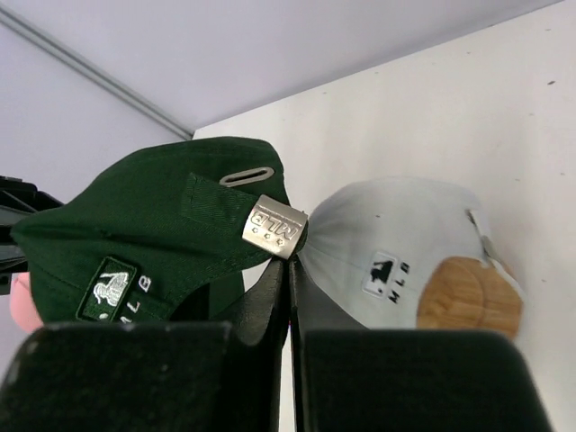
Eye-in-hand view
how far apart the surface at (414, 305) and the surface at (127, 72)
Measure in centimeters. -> I'd say 87.5 cm.
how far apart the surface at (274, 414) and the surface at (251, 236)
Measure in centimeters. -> I'd say 7.0 cm.
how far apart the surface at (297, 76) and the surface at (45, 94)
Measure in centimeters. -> I'd say 56.9 cm.
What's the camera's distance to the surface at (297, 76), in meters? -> It's 0.737 m away.
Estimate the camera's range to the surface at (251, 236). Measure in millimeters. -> Somewhere near 133 mm.
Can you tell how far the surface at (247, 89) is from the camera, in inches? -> It's about 31.9 in away.
